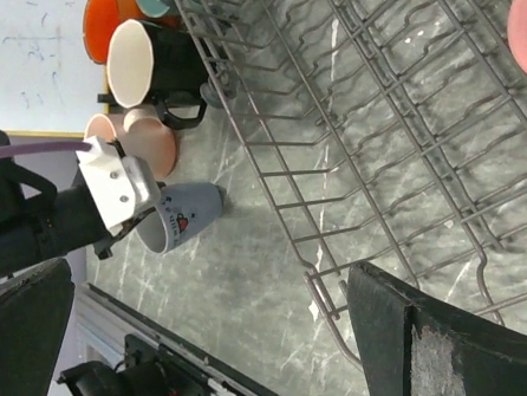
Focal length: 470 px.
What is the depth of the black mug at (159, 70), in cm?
46.4
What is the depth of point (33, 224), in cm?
38.7
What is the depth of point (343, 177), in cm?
42.0
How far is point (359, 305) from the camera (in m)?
0.14
